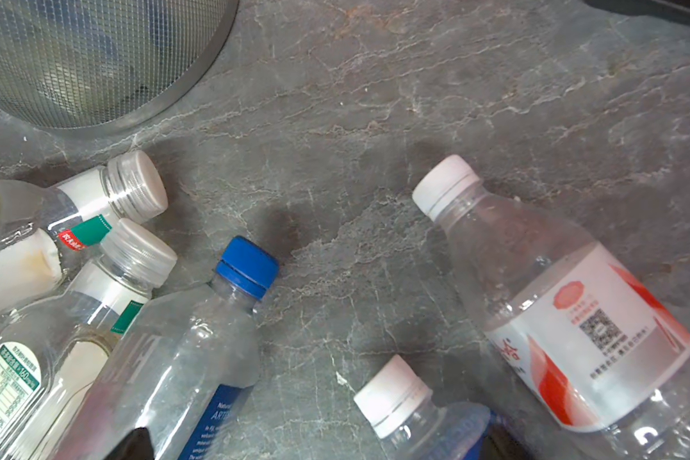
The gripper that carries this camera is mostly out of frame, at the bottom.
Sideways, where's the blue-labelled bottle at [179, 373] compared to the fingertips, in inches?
left: 2.3in
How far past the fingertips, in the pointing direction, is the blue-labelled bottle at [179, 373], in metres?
0.081m
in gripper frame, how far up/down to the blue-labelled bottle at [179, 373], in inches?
down: 2.5in
